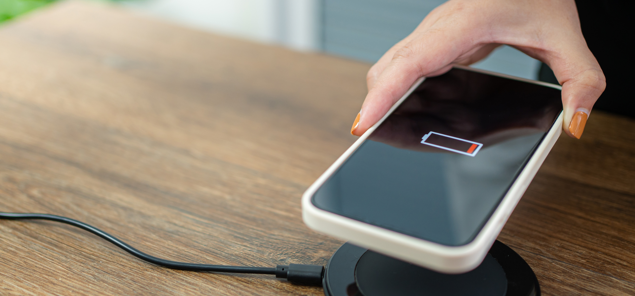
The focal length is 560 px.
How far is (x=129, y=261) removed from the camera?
0.41 meters

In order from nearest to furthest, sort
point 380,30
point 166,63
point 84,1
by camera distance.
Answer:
point 166,63 → point 84,1 → point 380,30

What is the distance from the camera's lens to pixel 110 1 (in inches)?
64.5

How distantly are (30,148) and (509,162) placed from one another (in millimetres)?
456

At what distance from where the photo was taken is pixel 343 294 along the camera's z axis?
14.5 inches

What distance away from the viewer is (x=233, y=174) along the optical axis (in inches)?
20.7

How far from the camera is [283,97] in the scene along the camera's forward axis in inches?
26.3

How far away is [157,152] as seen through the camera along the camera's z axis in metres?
0.56

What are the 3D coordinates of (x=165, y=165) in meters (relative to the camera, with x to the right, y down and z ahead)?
(-0.15, 0.02, 0.54)

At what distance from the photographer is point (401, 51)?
0.49 m

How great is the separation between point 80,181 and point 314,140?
0.23 m

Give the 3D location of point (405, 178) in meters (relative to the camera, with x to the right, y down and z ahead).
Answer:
(0.06, 0.02, 0.37)

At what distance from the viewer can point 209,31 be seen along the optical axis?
84 cm

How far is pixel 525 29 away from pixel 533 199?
15 centimetres

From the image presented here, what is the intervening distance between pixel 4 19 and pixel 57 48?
3.90 ft

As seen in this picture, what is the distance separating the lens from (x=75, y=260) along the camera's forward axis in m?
0.41

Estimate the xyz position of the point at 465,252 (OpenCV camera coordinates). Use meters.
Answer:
(0.08, 0.05, 0.29)

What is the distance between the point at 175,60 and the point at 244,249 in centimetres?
40

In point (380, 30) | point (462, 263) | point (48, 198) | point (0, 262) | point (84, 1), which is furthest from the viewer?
point (380, 30)

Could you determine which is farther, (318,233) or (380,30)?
(380,30)

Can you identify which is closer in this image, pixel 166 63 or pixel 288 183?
pixel 288 183

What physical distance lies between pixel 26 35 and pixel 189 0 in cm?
118

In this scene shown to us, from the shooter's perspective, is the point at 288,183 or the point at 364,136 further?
the point at 288,183
